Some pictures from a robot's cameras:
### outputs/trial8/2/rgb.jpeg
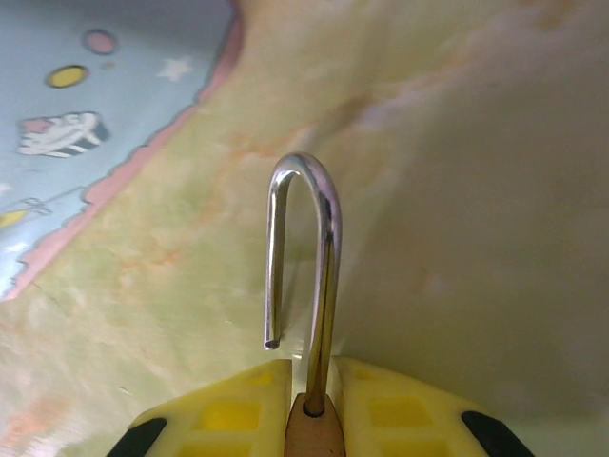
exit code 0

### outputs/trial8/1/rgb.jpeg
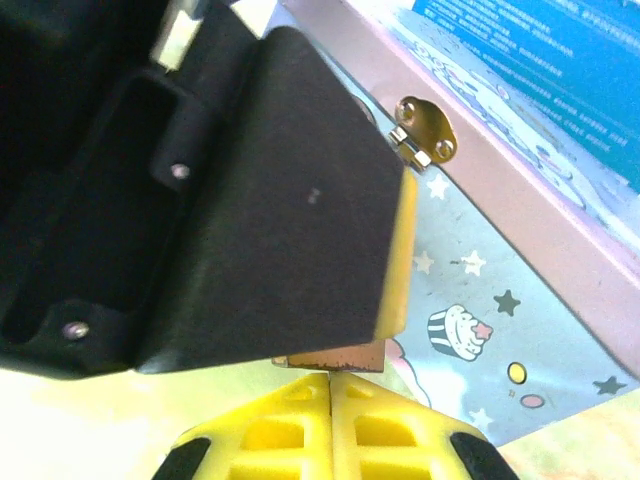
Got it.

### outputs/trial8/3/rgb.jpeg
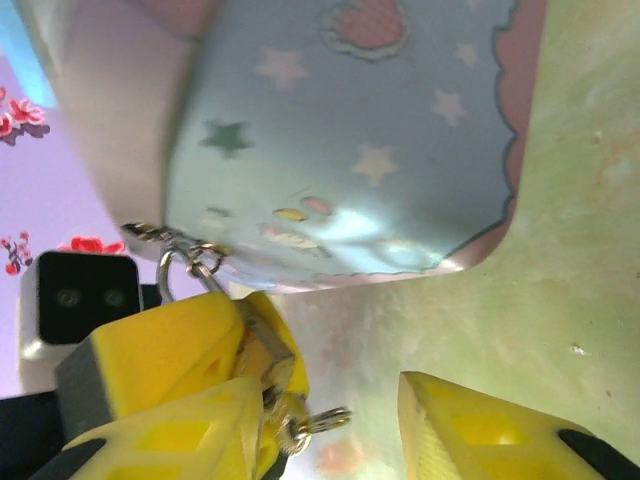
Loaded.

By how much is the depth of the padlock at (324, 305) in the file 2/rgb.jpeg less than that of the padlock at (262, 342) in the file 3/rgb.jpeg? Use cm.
2.9
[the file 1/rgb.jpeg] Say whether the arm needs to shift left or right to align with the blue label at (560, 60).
right
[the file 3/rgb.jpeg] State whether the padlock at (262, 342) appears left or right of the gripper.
left
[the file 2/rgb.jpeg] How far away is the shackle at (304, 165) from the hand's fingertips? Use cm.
5.3
